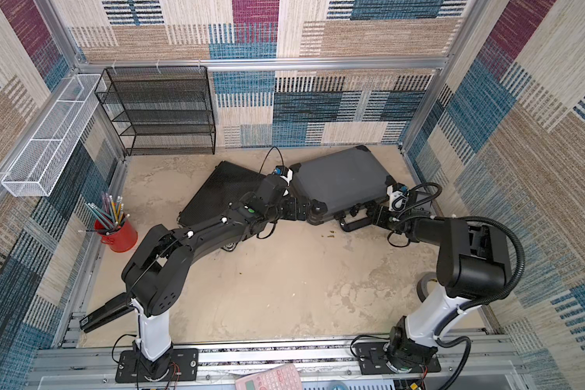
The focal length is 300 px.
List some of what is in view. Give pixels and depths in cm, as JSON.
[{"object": "grey poker set case", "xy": [344, 181], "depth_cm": 99.2}, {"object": "black stapler", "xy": [105, 314], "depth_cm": 79.7}, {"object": "black mesh shelf rack", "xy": [151, 110], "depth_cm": 111.3}, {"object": "bundle of coloured pencils", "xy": [115, 217], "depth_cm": 90.4}, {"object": "black poker set case", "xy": [214, 193], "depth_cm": 105.0}, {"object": "pink calculator", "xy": [281, 385], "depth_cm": 71.0}]
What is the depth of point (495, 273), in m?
0.49
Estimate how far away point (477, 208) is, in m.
0.88
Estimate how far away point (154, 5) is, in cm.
82.6
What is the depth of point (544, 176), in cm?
66.7
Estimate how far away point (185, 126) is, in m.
1.18
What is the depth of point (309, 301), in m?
0.85
